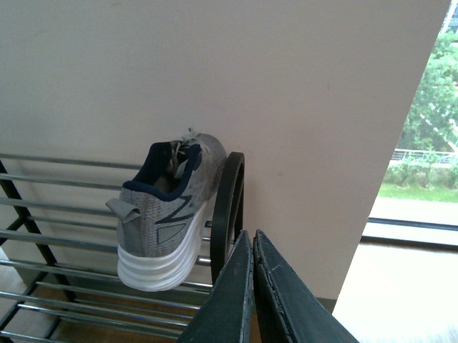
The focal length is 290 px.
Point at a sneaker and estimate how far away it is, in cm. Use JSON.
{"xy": [168, 210], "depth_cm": 26.3}
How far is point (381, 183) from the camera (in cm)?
48.8
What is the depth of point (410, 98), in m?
0.40
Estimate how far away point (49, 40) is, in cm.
41.8
